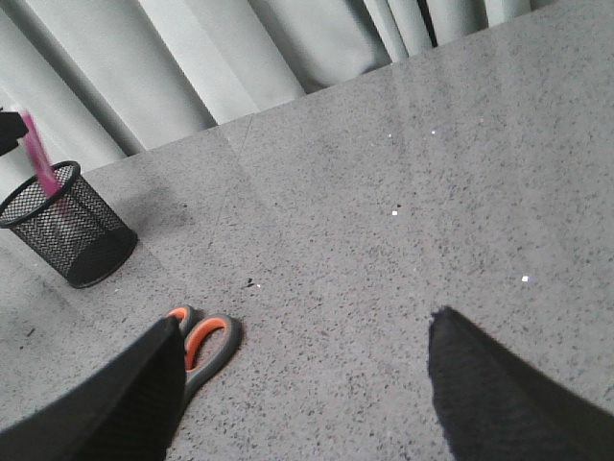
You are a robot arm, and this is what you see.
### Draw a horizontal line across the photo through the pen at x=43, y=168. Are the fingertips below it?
yes

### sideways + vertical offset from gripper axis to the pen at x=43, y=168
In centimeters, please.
left by 25.2cm, down by 4.2cm

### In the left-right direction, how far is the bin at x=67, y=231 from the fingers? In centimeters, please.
left by 22.4cm

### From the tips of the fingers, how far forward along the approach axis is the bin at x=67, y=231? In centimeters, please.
31.8cm

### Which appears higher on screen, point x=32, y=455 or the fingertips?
the fingertips

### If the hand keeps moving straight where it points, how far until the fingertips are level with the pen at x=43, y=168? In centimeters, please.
34.8cm

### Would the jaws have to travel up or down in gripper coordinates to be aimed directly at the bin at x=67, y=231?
down

